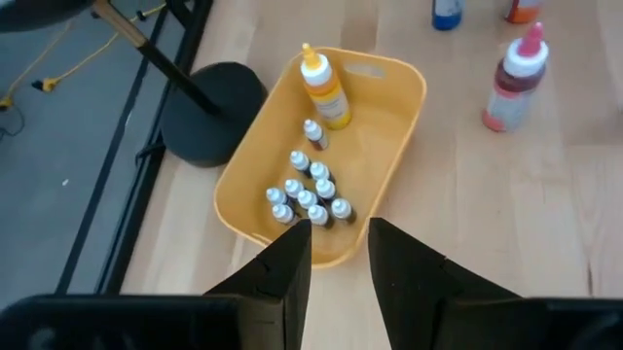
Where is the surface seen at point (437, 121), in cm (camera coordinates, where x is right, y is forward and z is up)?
(13.4, 34.3, 6.3)

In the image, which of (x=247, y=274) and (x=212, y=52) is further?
(x=212, y=52)

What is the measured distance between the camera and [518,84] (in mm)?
253

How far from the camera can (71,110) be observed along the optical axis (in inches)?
75.68

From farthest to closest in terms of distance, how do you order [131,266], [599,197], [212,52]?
[212,52]
[131,266]
[599,197]

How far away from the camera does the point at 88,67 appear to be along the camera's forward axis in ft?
6.712

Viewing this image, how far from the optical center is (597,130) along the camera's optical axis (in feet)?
0.957

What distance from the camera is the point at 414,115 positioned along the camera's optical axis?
0.312 m

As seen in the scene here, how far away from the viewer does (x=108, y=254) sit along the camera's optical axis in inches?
15.42

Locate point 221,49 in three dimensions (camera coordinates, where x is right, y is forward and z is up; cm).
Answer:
(-14.5, 49.0, 20.2)

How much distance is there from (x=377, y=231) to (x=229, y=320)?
66mm

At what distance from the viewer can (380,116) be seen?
0.359m

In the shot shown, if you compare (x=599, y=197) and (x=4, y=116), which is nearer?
(x=599, y=197)

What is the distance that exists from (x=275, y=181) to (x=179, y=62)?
277 millimetres

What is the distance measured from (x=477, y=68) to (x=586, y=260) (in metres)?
0.217

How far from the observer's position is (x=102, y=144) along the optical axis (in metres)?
1.725

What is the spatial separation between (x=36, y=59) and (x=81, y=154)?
1.140 metres
